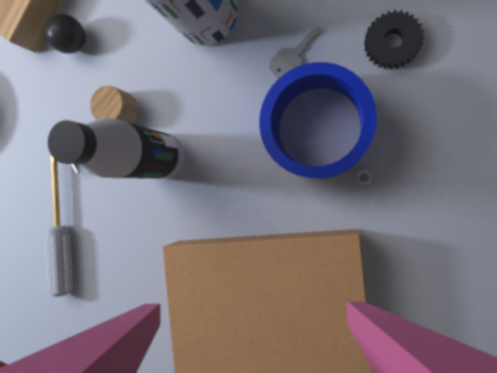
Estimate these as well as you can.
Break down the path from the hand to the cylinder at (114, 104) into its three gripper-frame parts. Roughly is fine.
14 centimetres left / 14 centimetres up / 21 centimetres forward.
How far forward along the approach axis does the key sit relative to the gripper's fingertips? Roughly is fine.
~19 centimetres.
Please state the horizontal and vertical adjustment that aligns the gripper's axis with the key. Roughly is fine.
4 centimetres right / 18 centimetres up.
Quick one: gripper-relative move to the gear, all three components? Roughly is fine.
13 centimetres right / 19 centimetres up / 16 centimetres forward.
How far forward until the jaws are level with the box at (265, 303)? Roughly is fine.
~16 centimetres.
